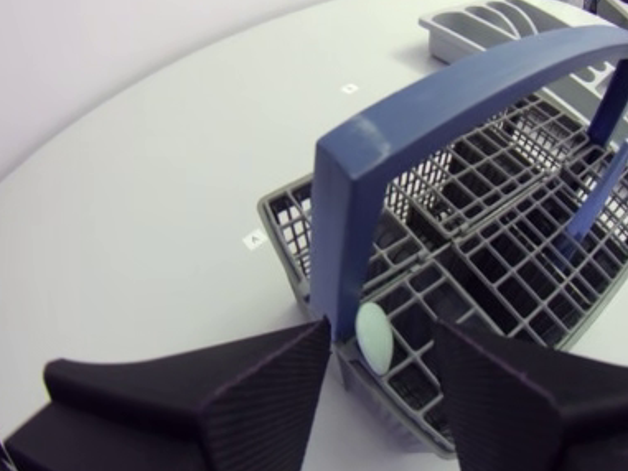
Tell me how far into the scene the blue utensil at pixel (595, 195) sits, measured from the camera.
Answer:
14.4 cm
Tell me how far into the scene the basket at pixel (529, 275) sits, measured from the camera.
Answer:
15.8 cm
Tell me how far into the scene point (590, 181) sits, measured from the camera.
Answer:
18.2 cm
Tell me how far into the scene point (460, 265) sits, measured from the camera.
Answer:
16.0 cm
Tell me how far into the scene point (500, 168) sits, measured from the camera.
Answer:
18.6 cm
